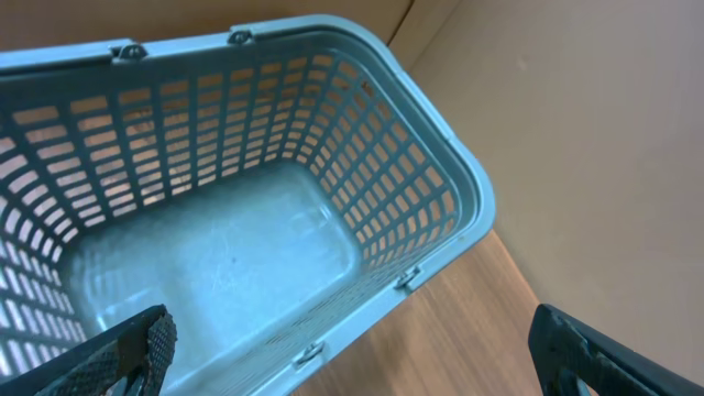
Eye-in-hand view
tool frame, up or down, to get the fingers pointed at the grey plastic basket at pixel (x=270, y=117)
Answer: In the gripper frame, the vertical direction toward the grey plastic basket at pixel (x=270, y=117) is down.
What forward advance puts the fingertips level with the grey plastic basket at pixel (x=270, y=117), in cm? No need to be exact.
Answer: The grey plastic basket at pixel (x=270, y=117): 41 cm.
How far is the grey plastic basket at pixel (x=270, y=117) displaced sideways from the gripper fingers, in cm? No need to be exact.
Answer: Roughly 11 cm left for the grey plastic basket at pixel (x=270, y=117).
